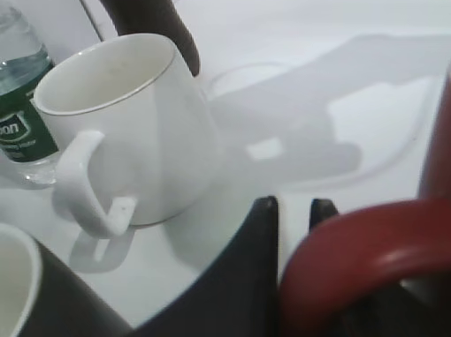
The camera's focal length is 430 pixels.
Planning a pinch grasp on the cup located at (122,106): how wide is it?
Somewhere near 0.088 metres.
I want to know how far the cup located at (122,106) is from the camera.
0.225 metres or so.
